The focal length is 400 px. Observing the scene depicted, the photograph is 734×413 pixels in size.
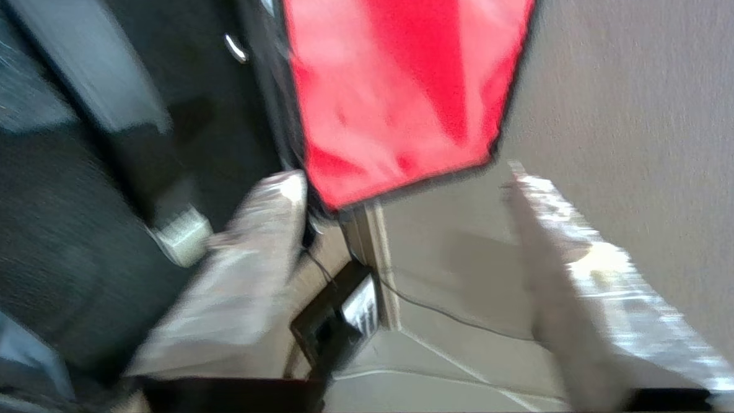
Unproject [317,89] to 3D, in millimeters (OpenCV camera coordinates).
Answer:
(-34, -81, 277)

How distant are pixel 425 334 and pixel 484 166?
1.604ft

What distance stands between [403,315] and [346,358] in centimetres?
17.1

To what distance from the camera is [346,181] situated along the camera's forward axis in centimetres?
32.5

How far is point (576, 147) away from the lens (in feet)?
1.110

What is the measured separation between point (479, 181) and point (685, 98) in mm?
199

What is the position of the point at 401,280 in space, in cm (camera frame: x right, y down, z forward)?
(5.9, 12.9, 69.1)

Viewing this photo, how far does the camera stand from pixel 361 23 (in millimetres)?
264

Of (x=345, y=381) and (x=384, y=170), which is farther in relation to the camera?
(x=345, y=381)

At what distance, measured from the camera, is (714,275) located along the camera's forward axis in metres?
0.329

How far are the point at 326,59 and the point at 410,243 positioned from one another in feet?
1.231

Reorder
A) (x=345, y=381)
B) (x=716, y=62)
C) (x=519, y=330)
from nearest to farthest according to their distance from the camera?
(x=716, y=62) < (x=519, y=330) < (x=345, y=381)

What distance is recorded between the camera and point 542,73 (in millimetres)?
318

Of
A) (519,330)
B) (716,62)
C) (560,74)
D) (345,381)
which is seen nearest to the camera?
(716,62)

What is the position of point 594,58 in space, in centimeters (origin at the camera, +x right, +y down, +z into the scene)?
(16.6, -10.8, 28.7)

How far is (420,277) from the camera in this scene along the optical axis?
64.3 cm

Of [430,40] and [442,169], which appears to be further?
[442,169]

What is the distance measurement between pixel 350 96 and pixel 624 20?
19.1 cm

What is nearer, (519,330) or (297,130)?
(297,130)

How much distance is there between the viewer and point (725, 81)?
0.248 metres

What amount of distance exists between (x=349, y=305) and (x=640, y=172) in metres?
0.475

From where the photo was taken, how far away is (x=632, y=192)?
1.089 ft

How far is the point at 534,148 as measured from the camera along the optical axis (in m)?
0.365
